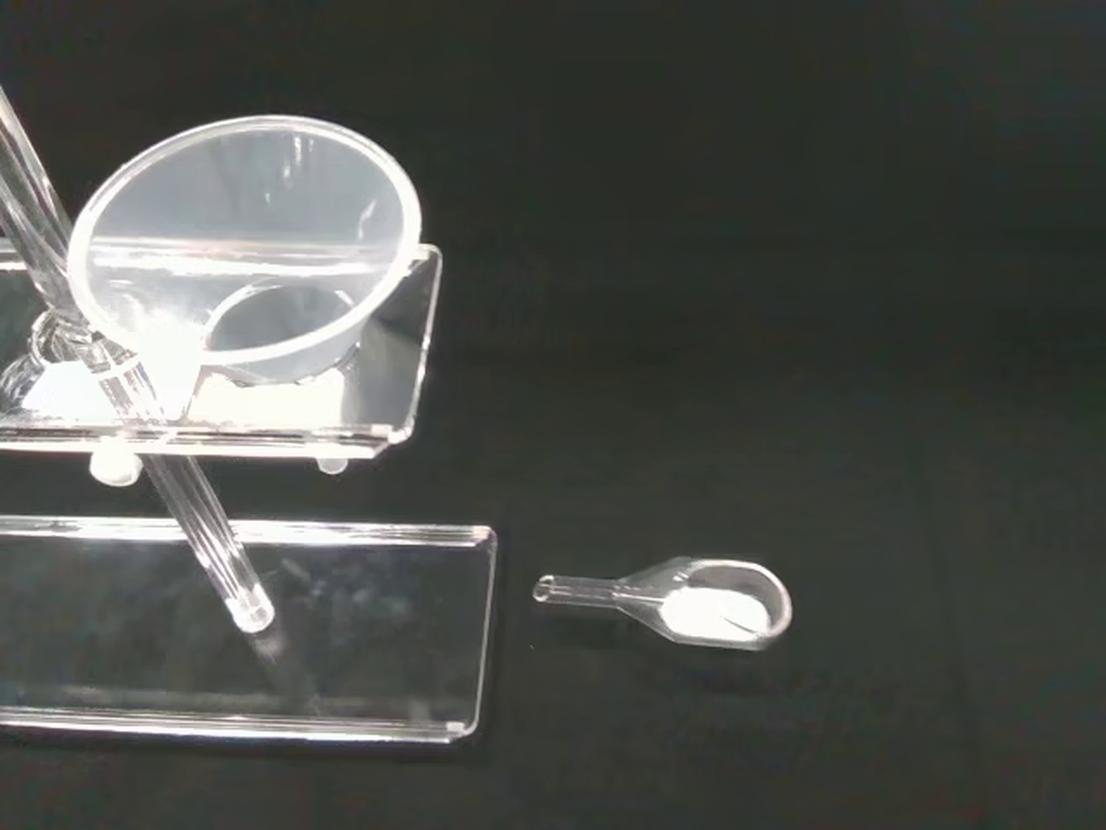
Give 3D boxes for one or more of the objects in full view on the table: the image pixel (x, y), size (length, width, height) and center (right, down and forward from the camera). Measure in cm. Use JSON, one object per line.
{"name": "clear glass scoop", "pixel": [692, 600], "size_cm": [10.5, 3.0, 1.9], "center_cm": [4.5, 7.8, 44.2]}

